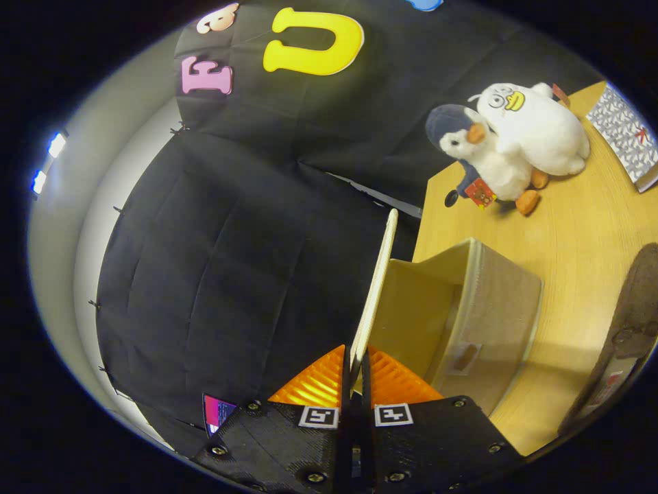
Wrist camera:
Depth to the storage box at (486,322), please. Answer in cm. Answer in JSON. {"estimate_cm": 15.5}
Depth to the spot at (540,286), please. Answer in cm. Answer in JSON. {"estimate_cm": 19.3}
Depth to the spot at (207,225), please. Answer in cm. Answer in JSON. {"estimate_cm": 88.9}
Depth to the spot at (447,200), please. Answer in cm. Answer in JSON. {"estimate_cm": 54.8}
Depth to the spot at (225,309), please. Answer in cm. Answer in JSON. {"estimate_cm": 83.3}
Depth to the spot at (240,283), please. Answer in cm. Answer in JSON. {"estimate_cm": 86.4}
